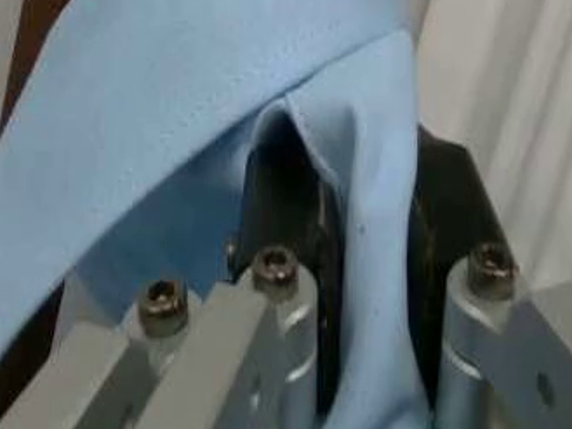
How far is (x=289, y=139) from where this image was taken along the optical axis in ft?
0.393

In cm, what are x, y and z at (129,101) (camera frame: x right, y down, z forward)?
(-3.5, -1.9, 12.6)

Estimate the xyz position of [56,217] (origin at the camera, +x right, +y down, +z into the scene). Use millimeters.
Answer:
(-53, 0, 131)

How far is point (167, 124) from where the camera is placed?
0.401 feet

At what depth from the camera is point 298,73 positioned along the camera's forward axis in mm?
116

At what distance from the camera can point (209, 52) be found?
0.119 metres

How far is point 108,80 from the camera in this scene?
127mm

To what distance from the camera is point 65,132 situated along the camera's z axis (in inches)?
5.17

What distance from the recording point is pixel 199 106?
12.0cm

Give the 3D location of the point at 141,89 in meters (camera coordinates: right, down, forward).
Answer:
(-0.032, -0.021, 0.124)

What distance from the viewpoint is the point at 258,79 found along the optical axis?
0.117m

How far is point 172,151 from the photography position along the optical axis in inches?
4.79
